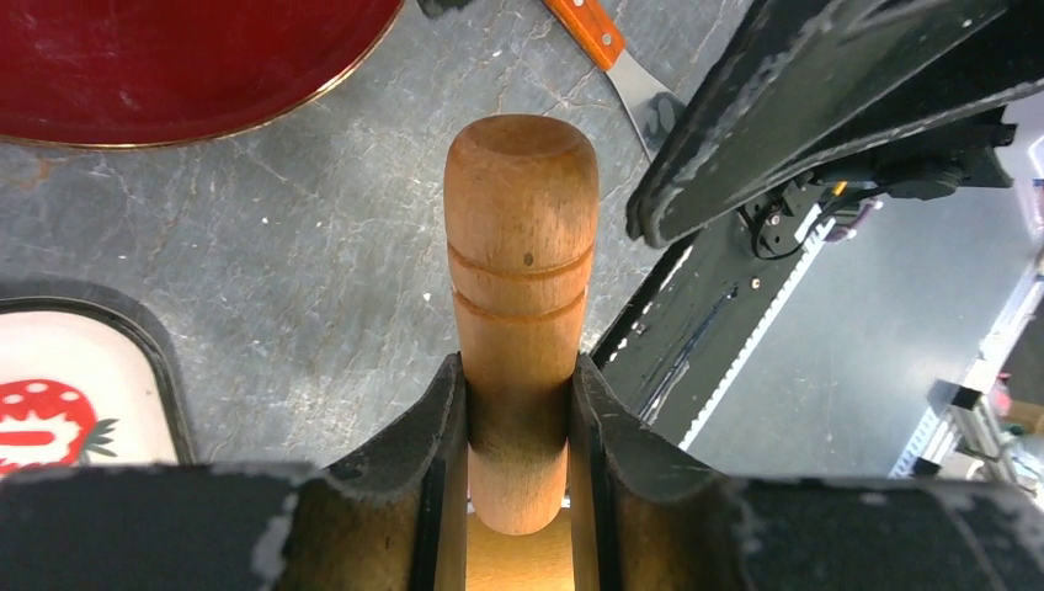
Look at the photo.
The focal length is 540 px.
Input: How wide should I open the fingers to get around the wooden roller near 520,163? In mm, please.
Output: roughly 25mm
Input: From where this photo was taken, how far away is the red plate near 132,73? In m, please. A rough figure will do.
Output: roughly 0.23m
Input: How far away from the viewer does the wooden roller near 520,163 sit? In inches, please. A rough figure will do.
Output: roughly 3in
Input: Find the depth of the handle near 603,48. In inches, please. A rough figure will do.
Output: roughly 13in
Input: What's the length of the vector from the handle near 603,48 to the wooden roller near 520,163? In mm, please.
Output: roughly 284mm
